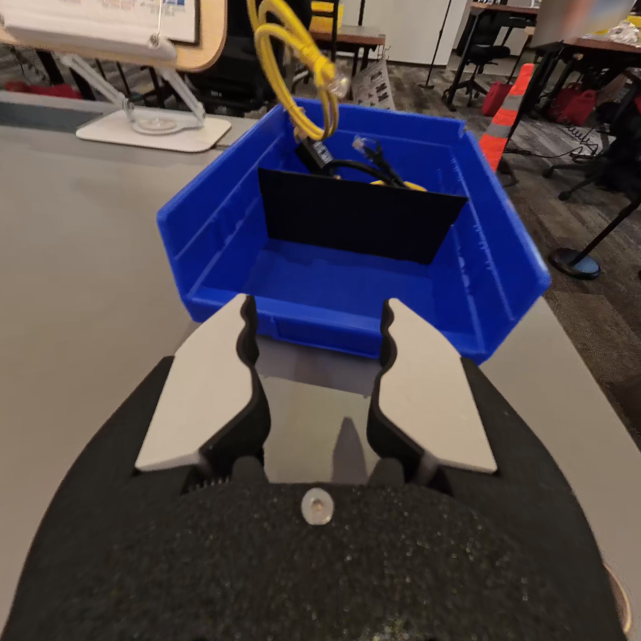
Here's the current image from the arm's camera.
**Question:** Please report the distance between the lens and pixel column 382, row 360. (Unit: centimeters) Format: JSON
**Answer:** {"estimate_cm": 10.8}

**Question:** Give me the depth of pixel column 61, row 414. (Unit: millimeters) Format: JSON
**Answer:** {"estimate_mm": 176}

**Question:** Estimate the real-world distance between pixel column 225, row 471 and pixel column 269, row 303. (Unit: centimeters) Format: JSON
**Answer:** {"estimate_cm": 12.4}

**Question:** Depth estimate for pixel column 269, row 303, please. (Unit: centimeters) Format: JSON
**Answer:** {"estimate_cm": 18.1}

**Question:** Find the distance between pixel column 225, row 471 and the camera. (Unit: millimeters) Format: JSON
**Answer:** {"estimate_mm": 67}

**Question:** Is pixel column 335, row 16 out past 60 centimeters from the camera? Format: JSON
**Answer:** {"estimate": true}

